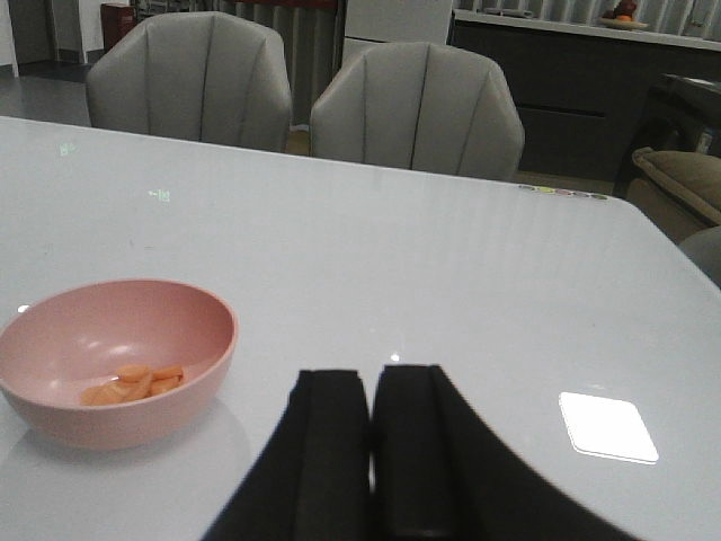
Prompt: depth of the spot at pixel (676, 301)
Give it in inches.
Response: 22.9 in

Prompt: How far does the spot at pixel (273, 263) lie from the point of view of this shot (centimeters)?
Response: 56.0 cm

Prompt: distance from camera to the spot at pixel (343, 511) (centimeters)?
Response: 8.0 cm

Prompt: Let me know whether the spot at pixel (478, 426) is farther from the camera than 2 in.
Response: Yep

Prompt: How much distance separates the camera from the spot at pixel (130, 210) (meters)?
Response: 0.641 m

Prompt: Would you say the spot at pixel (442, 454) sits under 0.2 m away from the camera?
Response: Yep

